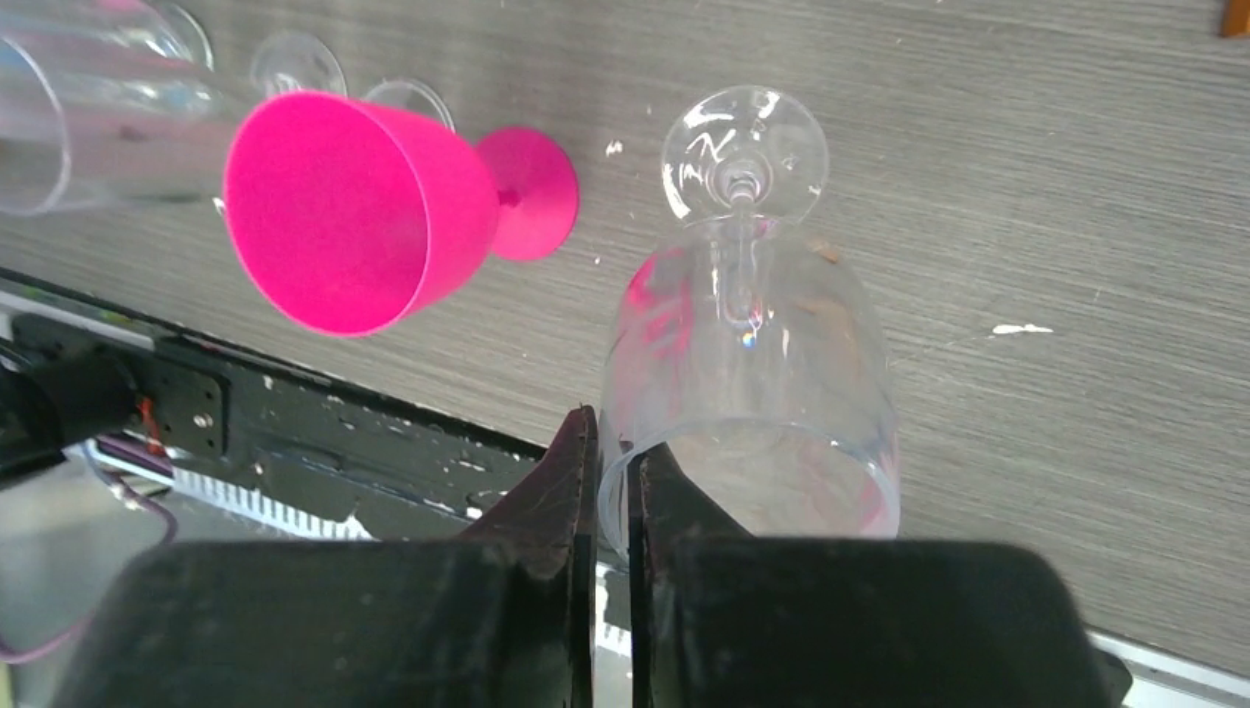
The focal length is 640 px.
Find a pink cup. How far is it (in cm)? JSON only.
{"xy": [375, 207], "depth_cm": 27.6}
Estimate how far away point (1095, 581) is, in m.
0.351
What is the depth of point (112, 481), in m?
0.526
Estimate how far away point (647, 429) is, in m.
0.120
